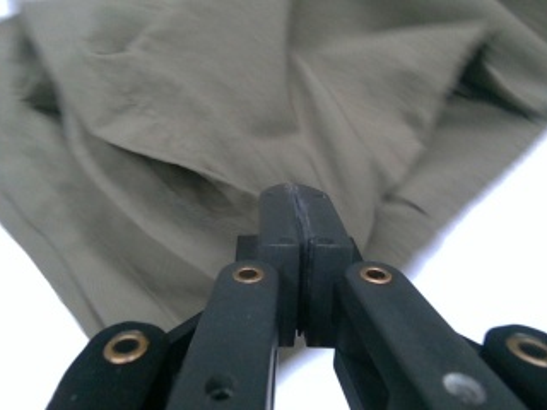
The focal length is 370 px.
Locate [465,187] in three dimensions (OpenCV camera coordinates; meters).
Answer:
(0.092, -0.009, 0.180)

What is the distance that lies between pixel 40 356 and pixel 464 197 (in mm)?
197

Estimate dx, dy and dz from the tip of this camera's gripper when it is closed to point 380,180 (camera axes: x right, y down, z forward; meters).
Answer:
(0.043, -0.018, 0.058)

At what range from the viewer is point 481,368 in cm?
5.1

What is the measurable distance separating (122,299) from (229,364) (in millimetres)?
104

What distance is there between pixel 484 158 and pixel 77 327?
0.20 m

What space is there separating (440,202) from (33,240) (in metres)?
0.19

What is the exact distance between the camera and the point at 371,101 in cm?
18.4

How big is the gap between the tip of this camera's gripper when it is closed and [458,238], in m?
0.10

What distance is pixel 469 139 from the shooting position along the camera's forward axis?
0.20 metres

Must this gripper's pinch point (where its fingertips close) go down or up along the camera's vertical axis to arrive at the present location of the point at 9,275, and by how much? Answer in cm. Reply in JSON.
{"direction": "down", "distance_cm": 2.6}

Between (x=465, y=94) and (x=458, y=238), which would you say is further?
(x=465, y=94)

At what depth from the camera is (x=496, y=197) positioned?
0.18 metres

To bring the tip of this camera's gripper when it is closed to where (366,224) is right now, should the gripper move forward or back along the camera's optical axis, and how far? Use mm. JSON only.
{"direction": "forward", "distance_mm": 49}

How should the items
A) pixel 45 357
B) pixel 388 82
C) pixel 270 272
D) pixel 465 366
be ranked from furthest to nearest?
pixel 388 82 → pixel 45 357 → pixel 270 272 → pixel 465 366

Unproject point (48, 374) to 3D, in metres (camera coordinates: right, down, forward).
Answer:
(-0.088, 0.067, 0.142)

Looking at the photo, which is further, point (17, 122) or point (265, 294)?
point (17, 122)

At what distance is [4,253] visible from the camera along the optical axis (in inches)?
6.65

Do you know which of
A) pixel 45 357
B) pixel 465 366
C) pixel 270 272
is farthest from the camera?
pixel 45 357

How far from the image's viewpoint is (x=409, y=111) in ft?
0.60

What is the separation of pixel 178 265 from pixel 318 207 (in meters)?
0.07

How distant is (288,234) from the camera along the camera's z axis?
0.281ft

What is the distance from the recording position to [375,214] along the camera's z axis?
16.7cm

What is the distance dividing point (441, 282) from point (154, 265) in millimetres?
119

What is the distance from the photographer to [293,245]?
8.2cm

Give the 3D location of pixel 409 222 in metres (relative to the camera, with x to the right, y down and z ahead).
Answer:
(0.061, 0.008, 0.169)

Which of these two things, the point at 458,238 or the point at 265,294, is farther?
the point at 458,238
